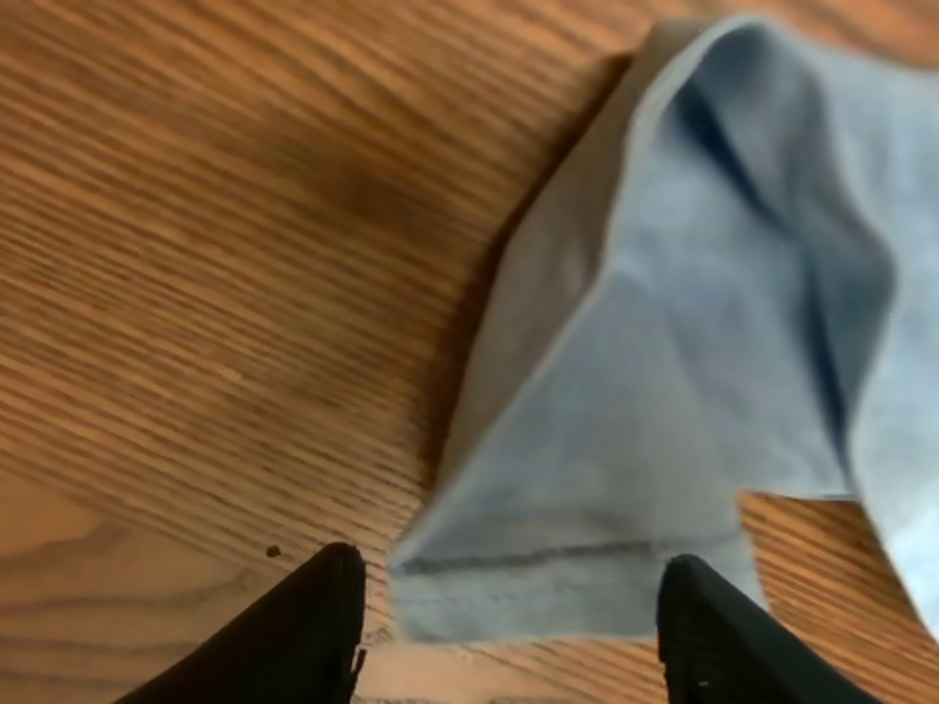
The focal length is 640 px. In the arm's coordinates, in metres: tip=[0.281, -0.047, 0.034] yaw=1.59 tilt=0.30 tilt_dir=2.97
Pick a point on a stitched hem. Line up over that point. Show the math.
Stitched hem: at (544, 568)
Where the gripper would land: (505, 525)
Error right in the picture: about 0.007 m
Error up in the picture: about -0.007 m
Picture right, in the arm's axes = (cos(yaw), sin(yaw)) = (cos(1.59), sin(1.59)) = (-0.019, 1.000)
Picture up, in the arm's axes = (-sin(yaw), cos(yaw)) = (-1.000, -0.019)
Move = error right * picture right + error up * picture up = 0.007 * (-0.019, 1.000) + (-0.007) * (-1.000, -0.019) = (0.007, 0.007) m
Goal = tip + move = (0.281, -0.047) + (0.007, 0.007) = (0.288, -0.040) m
Distance to move = sqrt(0.007^2 + 0.007^2) = 0.010 m
Lined up already (within 0.02 m)? 0.010 < 0.02, so yes
